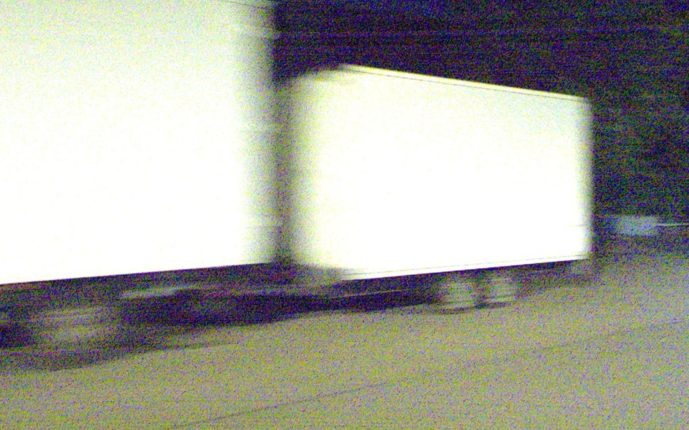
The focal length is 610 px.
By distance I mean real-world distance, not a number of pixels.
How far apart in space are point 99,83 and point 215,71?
1.10 meters

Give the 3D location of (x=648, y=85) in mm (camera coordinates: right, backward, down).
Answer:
(7419, -16295, -3110)

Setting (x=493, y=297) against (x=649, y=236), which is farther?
(x=649, y=236)

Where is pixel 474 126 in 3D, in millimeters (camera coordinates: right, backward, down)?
(1556, -7753, -1049)

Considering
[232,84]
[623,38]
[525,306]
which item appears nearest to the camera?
[232,84]

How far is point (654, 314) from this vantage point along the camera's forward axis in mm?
7788

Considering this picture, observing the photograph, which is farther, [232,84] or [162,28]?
[232,84]

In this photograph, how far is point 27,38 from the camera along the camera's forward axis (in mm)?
4425

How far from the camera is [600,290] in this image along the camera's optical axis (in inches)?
371

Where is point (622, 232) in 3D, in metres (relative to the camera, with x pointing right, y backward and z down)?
(7.00, -16.97, 0.39)

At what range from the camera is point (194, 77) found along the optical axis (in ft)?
17.4

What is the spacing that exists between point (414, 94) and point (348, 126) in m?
1.04

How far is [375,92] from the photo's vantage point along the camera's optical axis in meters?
6.68

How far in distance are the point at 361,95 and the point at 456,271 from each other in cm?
259

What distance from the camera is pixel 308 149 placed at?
6.89 m

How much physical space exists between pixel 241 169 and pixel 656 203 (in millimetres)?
17774

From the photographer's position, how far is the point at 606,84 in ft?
51.2

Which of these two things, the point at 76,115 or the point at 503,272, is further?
the point at 503,272

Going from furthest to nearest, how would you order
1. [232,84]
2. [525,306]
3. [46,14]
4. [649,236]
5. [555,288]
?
1. [649,236]
2. [555,288]
3. [525,306]
4. [232,84]
5. [46,14]

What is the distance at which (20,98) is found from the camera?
173 inches

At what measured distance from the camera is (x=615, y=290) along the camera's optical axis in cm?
954

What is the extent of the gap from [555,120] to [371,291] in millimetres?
3342

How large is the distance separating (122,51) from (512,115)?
5177 millimetres
